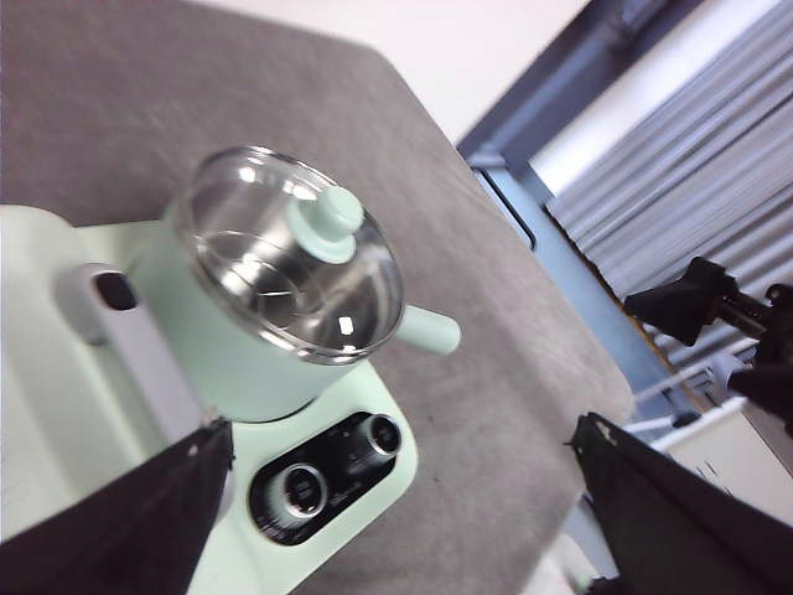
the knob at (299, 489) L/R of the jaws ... left
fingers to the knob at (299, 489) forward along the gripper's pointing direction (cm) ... 16.7
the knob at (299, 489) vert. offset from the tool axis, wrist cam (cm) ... down by 15.1
